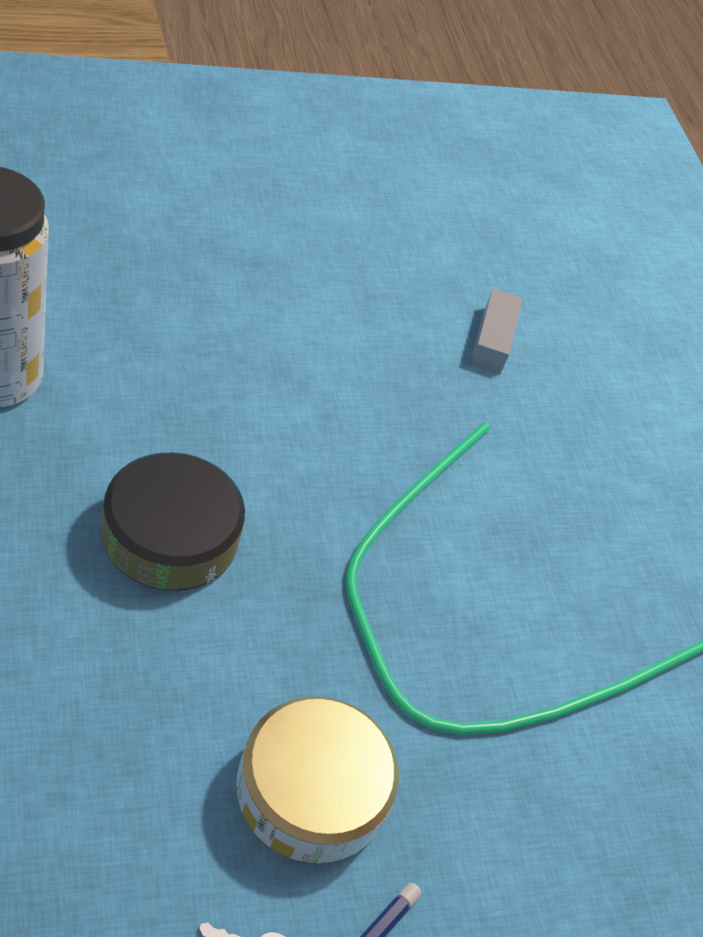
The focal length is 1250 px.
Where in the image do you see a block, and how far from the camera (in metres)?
(496, 331), 0.928 metres

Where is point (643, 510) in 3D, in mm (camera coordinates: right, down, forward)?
(205, 29, 878)

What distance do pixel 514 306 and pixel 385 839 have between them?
1.424ft

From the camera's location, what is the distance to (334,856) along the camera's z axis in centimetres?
65.8

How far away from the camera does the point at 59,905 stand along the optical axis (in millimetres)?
626

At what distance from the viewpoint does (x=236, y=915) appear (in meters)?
0.64

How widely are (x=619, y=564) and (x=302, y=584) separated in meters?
0.22

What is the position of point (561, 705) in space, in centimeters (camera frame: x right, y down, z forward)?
(12.7, 14.3, 75.5)

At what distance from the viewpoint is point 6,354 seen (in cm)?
76.9

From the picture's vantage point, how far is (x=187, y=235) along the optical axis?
0.95m

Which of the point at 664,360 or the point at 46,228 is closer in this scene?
the point at 46,228

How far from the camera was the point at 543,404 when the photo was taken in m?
0.92

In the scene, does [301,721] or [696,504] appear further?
[696,504]

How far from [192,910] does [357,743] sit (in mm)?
121

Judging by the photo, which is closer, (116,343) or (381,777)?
(381,777)

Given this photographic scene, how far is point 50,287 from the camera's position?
0.89 meters

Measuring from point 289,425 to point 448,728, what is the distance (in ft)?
0.79

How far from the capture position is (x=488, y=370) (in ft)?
3.06
